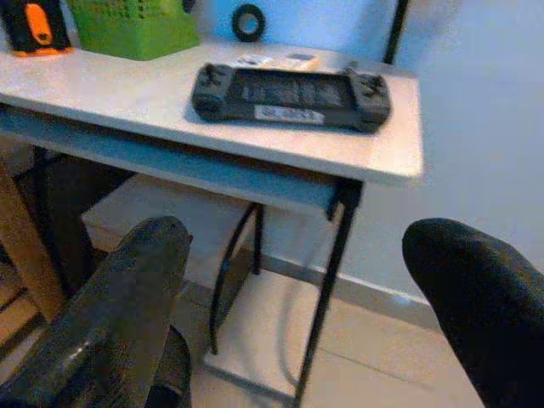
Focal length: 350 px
Pixel (237, 359) is less than 14 inches from camera, true? True or false?
Answer: false
Figure out whether pixel (380, 157) or pixel (131, 194) is nearer the camera.
Answer: pixel (380, 157)
Is the camera more than 24 inches away from pixel (274, 138)? True or false?
Answer: false
distance from camera to pixel (341, 198), in inches?
Answer: about 14.4 inches
Can you tell me whether pixel (367, 175) or pixel (371, 58) is closer to the camera?
Answer: pixel (367, 175)
